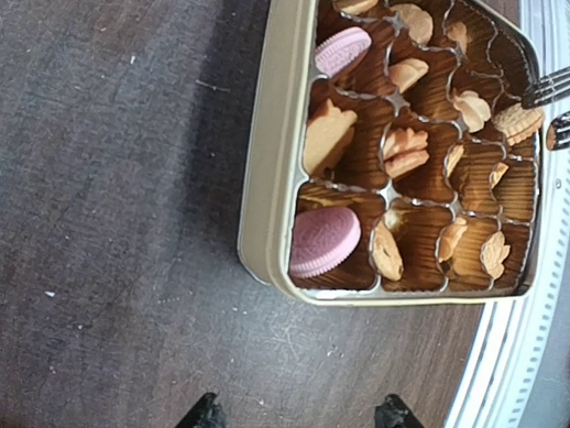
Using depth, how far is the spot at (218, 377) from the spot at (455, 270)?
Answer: ~14.9 cm
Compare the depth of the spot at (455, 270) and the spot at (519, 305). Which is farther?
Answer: the spot at (519, 305)
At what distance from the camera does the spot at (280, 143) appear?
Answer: ~14.4 cm
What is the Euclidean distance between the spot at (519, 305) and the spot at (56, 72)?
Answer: ~37.8 cm
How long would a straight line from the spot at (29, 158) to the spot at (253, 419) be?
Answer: ~18.1 cm
